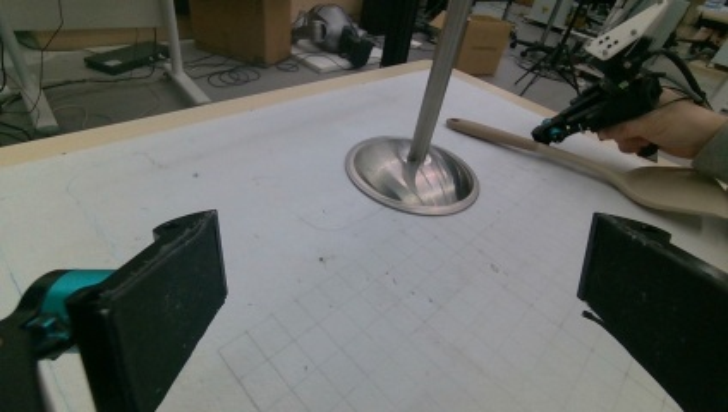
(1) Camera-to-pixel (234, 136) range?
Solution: 42 centimetres
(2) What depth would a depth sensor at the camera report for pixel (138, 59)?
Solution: 194 centimetres
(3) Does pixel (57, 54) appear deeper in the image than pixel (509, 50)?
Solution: No
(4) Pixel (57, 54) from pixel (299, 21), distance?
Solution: 143 centimetres
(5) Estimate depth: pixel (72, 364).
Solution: 21 centimetres
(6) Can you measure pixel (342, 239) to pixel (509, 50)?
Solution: 373 centimetres
